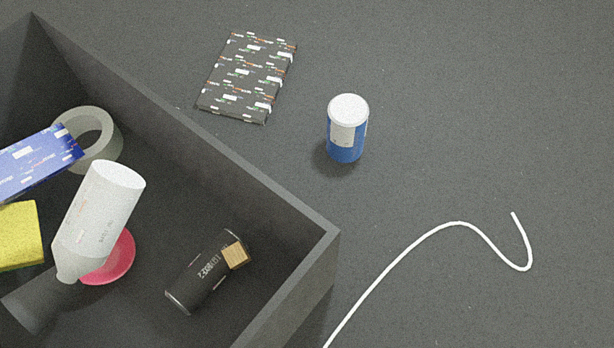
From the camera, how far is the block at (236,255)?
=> 0.691 metres
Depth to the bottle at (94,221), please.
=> 0.589 metres
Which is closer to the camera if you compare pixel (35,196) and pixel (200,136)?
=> pixel (200,136)
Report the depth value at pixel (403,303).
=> 0.735 metres
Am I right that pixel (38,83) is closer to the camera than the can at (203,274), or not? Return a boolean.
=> false
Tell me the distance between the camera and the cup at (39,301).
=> 0.633 metres
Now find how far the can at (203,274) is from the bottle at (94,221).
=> 0.183 metres
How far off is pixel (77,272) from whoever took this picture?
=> 0.614 metres
